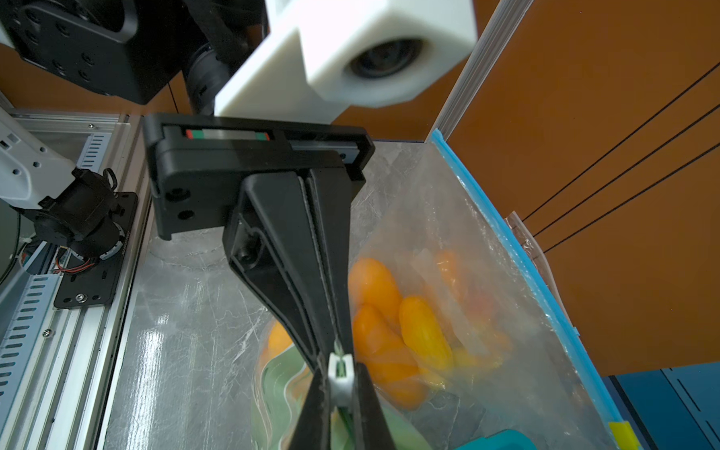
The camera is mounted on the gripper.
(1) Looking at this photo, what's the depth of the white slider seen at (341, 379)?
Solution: Measured from the camera, the white slider seen at (341, 379) is 0.09 m away.
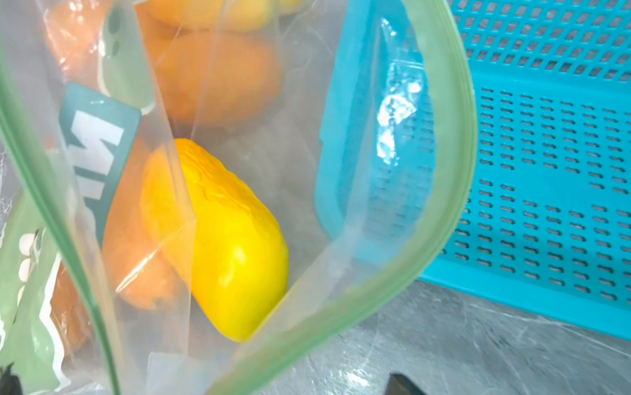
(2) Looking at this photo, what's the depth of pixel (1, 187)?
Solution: Measured from the camera, pixel (1, 187) is 0.31 m away.
